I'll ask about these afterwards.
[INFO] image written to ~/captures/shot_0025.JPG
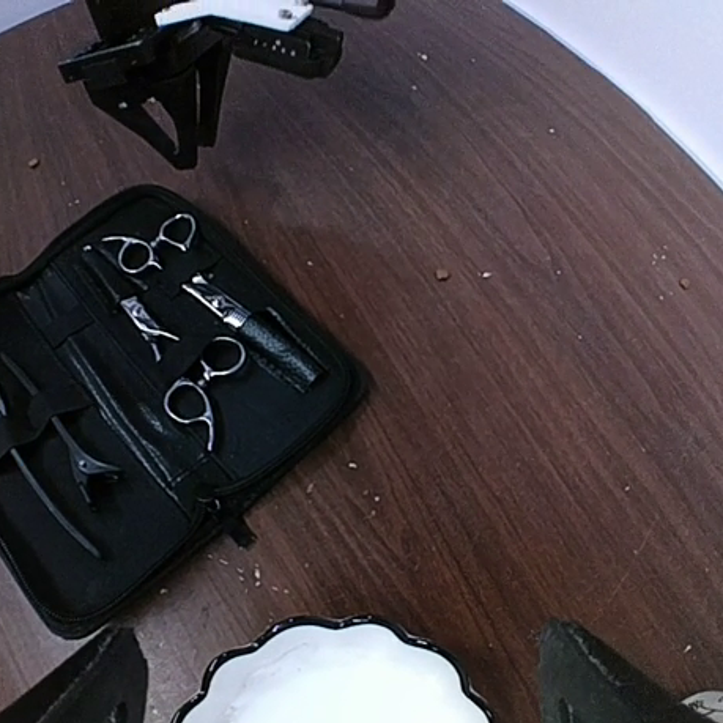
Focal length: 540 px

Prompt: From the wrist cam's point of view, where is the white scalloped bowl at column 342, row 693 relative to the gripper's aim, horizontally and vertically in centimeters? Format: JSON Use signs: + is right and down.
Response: {"right_cm": 0.2, "down_cm": 12.7}

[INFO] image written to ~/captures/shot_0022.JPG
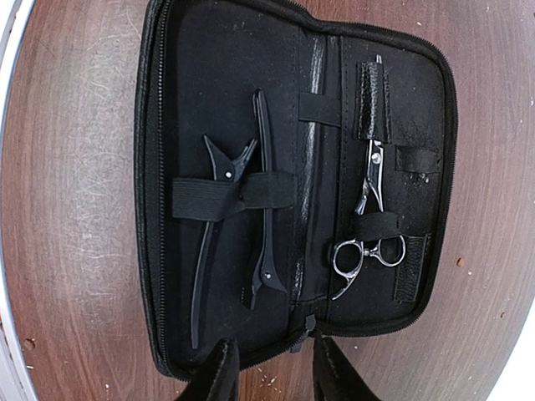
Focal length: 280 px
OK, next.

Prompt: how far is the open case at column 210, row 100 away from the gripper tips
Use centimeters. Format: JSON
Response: {"result_cm": 11.4}

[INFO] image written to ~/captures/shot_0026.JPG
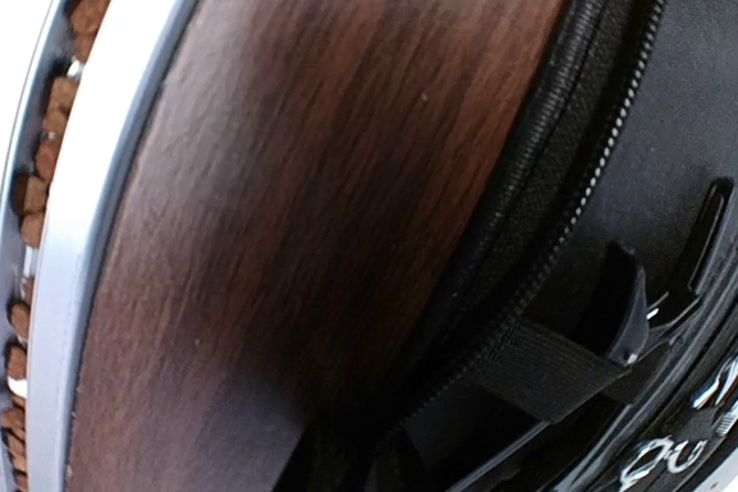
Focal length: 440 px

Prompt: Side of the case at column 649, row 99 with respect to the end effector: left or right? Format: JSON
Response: {"result": "right"}

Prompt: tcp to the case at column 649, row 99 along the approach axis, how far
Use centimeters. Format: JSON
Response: {"result_cm": 1.2}

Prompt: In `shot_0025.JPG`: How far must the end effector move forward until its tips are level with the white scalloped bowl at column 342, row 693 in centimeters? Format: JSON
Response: {"result_cm": 7.2}

